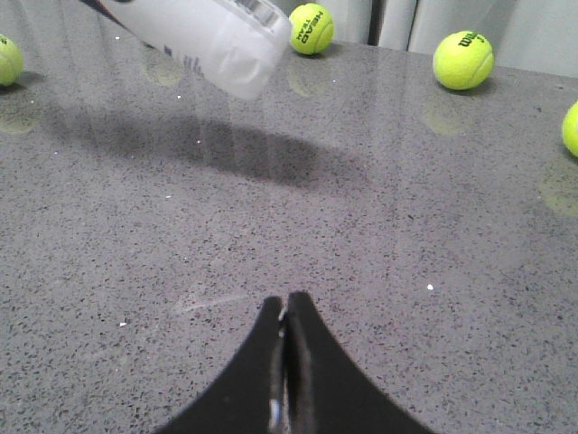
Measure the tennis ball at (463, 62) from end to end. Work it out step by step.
Physical size ≈ 6.6 cm
Endpoints: (463, 31), (463, 89)
Size in the image = 89 - 31 = 58 px
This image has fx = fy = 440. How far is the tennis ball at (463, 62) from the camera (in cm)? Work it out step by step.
Depth = focal length · physical size / size in the image = 440 · 6.6 / 58 = 50.1 cm
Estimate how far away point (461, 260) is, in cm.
33.3
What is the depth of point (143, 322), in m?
0.29
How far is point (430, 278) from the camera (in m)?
0.32
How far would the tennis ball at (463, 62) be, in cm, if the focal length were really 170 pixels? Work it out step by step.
Depth = focal length · physical size / size in the image = 170 · 6.6 / 58 = 19.3 cm
